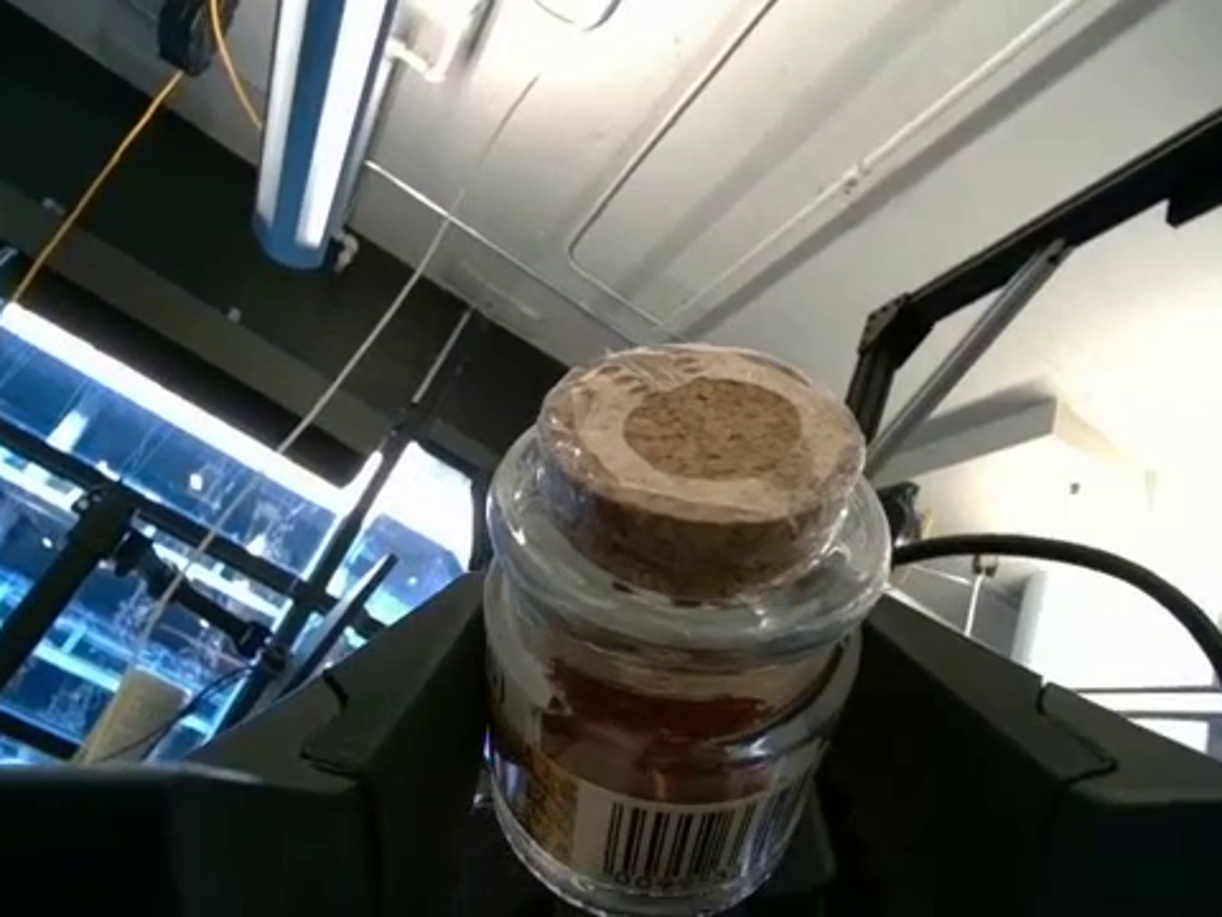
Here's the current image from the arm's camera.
If you start at the jar and move toward the cork stopper in the picture, do you go down or up? Answer: Up.
Compared with 0.017 metres, is the cork stopper wider? Reply YES or NO. Answer: YES.
